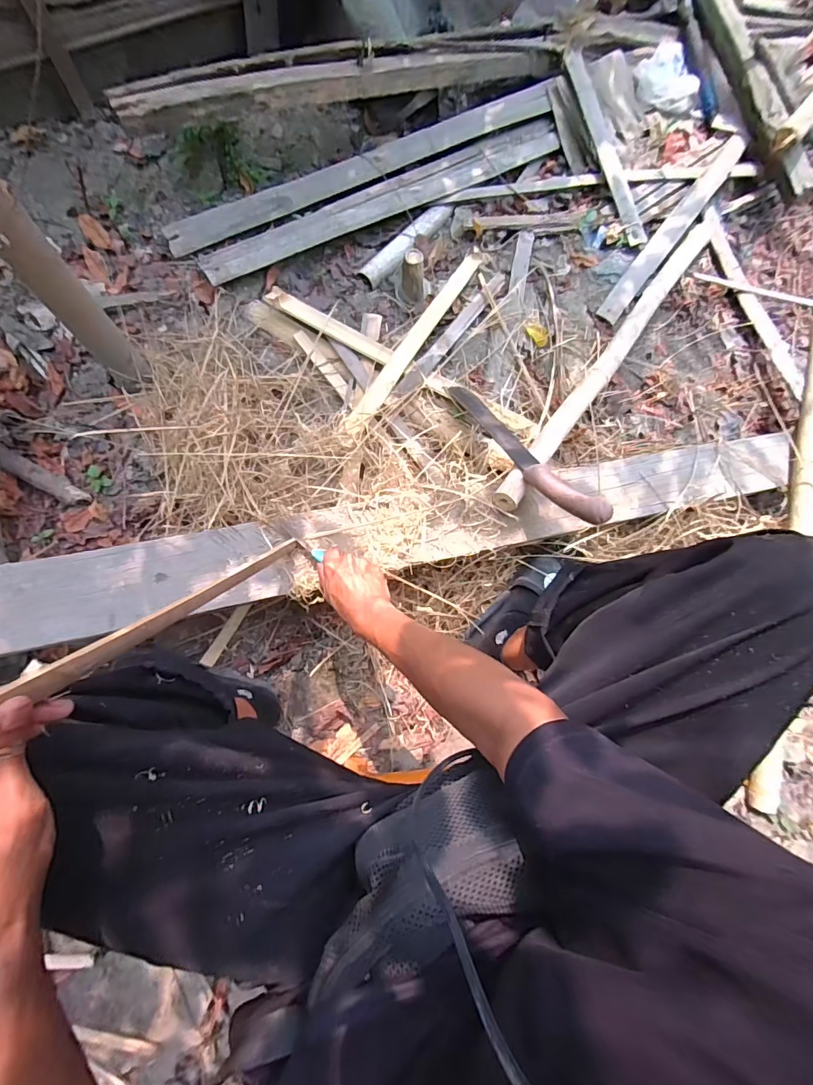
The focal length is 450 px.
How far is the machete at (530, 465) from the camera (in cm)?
69.4
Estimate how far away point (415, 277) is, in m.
0.865
